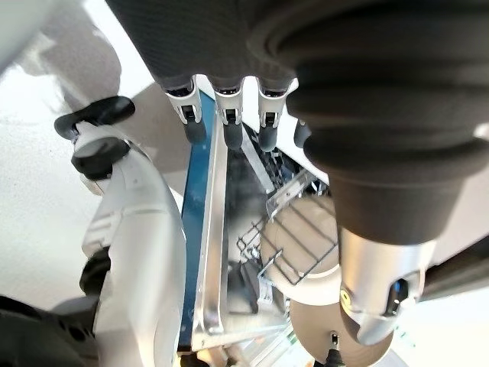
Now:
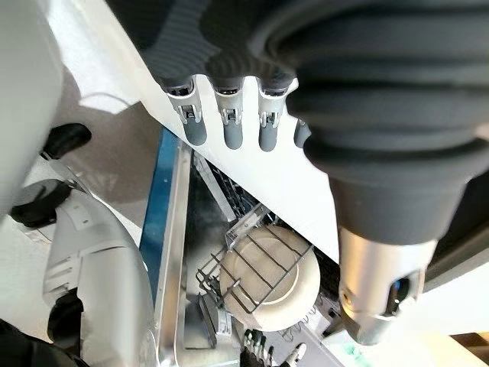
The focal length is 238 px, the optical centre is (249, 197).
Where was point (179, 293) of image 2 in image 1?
[221, 258]
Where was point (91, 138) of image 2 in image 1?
[134, 109]
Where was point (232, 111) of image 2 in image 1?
on the gripper
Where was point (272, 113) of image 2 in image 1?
on the gripper
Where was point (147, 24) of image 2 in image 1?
on the gripper
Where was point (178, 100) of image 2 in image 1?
on the gripper
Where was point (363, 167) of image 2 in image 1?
on the gripper
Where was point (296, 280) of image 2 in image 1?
hidden
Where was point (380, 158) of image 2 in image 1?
on the gripper
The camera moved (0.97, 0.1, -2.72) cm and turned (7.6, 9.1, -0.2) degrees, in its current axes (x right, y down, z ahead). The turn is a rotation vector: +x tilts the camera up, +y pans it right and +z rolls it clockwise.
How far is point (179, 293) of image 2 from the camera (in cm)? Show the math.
Match in image 1: (221, 258)
Lens distortion: small
Without the rotation = (221, 258) rotated by (-7.6, -9.1, 0.2) degrees = (179, 296)
Parallax in y = 296 − 293 = 3 px, too small to triangulate
Depth by eye ≈ 41.9 cm
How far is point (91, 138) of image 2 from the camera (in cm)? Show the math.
Match in image 1: (134, 109)
Lens distortion: small
Without the rotation = (134, 109) rotated by (-7.6, -9.1, 0.2) degrees = (89, 137)
Parallax in x = 89 − 91 = -2 px, too small to triangulate
Depth by eye ≈ 70.9 cm
